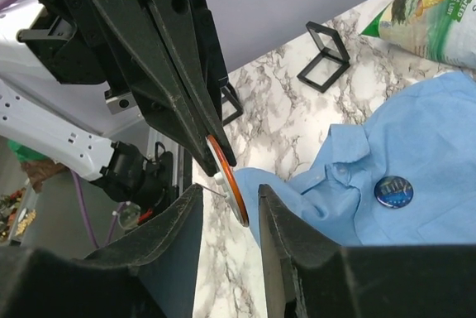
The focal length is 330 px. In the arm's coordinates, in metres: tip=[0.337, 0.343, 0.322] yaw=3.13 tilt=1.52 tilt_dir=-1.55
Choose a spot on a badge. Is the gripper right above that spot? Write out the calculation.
Badge: pixel (227, 182)
Going straight down, the gripper lands at: (367, 308)
Offset right in the picture ≈ 0.002 m
Offset up in the picture ≈ 0.001 m
Picture right, in the arm's axes = (cos(yaw), sin(yaw)) = (cos(3.13), sin(3.13)) = (-1.000, 0.012)
Picture up, in the arm's axes = (-sin(yaw), cos(yaw)) = (-0.012, -1.000)
Move = offset right * picture right + offset up * picture up = 0.002 * (-1.000, 0.012) + 0.001 * (-0.012, -1.000) = (-0.002, -0.001) m
New position = tip + move = (0.337, 0.343) + (-0.002, -0.001) = (0.335, 0.342) m
Length of the move = sqrt((-0.002)^2 + (-0.001)^2) = 0.002 m
Lined up (within 0.02 m)? 0.002 < 0.02, so yes
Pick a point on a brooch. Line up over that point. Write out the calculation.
Brooch: pixel (392, 191)
Going straight down, the gripper lands at: (367, 308)
Offset right in the picture ≈ 0.064 m
Offset up in the picture ≈ 0.120 m
Picture right, in the arm's axes = (cos(yaw), sin(yaw)) = (cos(3.13), sin(3.13)) = (-1.000, 0.012)
Picture up, in the arm's axes = (-sin(yaw), cos(yaw)) = (-0.012, -1.000)
Move = offset right * picture right + offset up * picture up = 0.064 * (-1.000, 0.012) + 0.120 * (-0.012, -1.000) = (-0.065, -0.119) m
New position = tip + move = (0.337, 0.343) + (-0.065, -0.119) = (0.272, 0.224) m
Length of the move = sqrt((-0.065)^2 + (-0.119)^2) = 0.136 m
Lined up to begin with (within 0.02 m)? 0.136 >= 0.02, so no
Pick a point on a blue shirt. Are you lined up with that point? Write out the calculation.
Blue shirt: pixel (440, 155)
Going straight down, the gripper lands at: (367, 308)
Offset right in the picture ≈ 0.126 m
Offset up in the picture ≈ 0.148 m
Picture right, in the arm's axes = (cos(yaw), sin(yaw)) = (cos(3.13), sin(3.13)) = (-1.000, 0.012)
Picture up, in the arm's axes = (-sin(yaw), cos(yaw)) = (-0.012, -1.000)
Move = offset right * picture right + offset up * picture up = 0.126 * (-1.000, 0.012) + 0.148 * (-0.012, -1.000) = (-0.128, -0.146) m
New position = tip + move = (0.337, 0.343) + (-0.128, -0.146) = (0.209, 0.197) m
Length of the move = sqrt((-0.128)^2 + (-0.146)^2) = 0.194 m
Lined up (within 0.02 m)? 0.194 >= 0.02, so no
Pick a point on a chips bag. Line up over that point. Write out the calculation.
Chips bag: pixel (464, 6)
Going straight down, the gripper lands at: (367, 308)
Offset right in the picture ≈ 0.212 m
Offset up in the picture ≈ 0.310 m
Picture right, in the arm's axes = (cos(yaw), sin(yaw)) = (cos(3.13), sin(3.13)) = (-1.000, 0.012)
Picture up, in the arm's axes = (-sin(yaw), cos(yaw)) = (-0.012, -1.000)
Move = offset right * picture right + offset up * picture up = 0.212 * (-1.000, 0.012) + 0.310 * (-0.012, -1.000) = (-0.216, -0.307) m
New position = tip + move = (0.337, 0.343) + (-0.216, -0.307) = (0.121, 0.036) m
Length of the move = sqrt((-0.216)^2 + (-0.307)^2) = 0.375 m
Lined up to begin with (within 0.02 m)? 0.375 >= 0.02, so no
